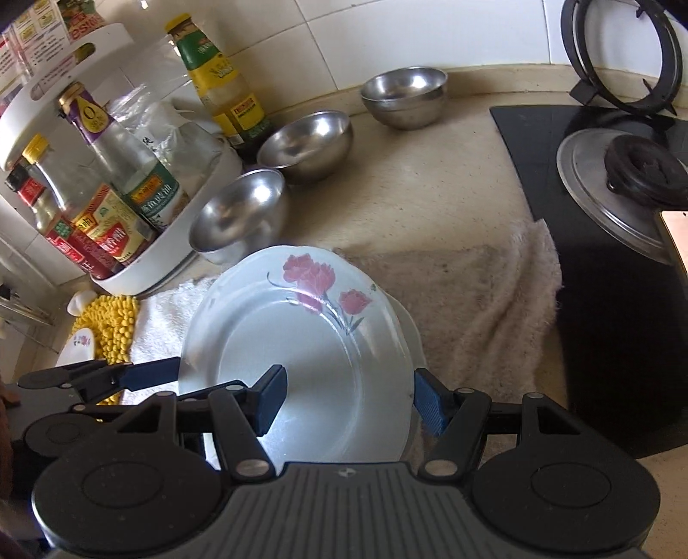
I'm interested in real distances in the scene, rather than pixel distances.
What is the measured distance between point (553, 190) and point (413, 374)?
0.741ft

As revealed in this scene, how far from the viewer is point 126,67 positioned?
344 mm

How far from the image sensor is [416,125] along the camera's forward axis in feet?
1.115

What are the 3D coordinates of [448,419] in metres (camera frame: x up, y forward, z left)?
(-0.037, 0.092, -0.032)

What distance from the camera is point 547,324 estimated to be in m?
0.171

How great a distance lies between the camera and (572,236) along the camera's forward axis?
0.668ft

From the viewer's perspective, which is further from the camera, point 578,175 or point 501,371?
point 578,175

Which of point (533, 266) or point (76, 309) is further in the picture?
point (76, 309)

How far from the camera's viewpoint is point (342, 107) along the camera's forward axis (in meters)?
0.419

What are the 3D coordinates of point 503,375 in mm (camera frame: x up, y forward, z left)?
(-46, 172, -94)

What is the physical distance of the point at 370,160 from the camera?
0.348 metres

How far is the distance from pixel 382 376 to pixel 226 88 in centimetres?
41.6

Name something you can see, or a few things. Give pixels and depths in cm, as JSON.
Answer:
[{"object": "pot lid", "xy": [610, 189], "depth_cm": 20.1}]

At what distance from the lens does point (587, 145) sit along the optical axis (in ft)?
0.773

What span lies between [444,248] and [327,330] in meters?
0.135

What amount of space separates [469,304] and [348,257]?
11.2cm

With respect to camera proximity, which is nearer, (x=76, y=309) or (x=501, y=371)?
(x=501, y=371)

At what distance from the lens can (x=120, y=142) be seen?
25.5 cm
